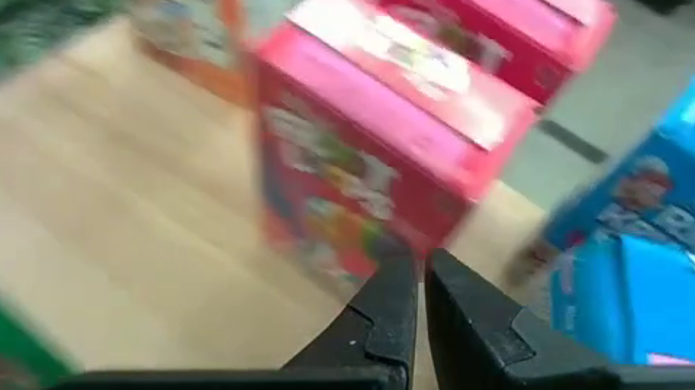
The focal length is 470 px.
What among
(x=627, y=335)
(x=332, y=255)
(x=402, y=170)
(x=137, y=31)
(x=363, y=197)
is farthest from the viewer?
(x=137, y=31)

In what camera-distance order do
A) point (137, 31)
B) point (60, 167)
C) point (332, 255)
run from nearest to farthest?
point (332, 255) → point (60, 167) → point (137, 31)

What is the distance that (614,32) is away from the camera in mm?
1912

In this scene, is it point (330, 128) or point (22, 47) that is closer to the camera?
point (330, 128)

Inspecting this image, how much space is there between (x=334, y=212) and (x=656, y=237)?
110 mm

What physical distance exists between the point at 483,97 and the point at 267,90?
0.195 ft

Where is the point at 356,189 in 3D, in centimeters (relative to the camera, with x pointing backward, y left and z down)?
(-14.0, -0.3, -0.2)

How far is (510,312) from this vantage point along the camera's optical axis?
72 millimetres

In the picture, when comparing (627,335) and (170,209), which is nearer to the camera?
(627,335)

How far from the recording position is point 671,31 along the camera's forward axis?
196.8cm

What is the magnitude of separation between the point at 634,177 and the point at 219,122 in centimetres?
19.9

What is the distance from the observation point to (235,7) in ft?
0.678

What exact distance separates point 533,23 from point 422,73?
4.6cm

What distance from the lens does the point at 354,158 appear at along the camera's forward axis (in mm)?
130

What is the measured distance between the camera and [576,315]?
4.14 inches

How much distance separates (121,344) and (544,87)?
189 mm

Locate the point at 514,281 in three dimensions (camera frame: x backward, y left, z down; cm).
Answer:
(-22.9, -8.3, 4.3)

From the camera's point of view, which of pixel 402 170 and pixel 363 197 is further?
pixel 363 197

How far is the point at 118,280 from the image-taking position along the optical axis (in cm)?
21.2

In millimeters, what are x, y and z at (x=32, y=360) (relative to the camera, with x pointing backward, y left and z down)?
(-322, 204, 108)

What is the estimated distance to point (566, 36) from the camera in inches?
5.52

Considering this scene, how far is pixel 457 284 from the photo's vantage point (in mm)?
84
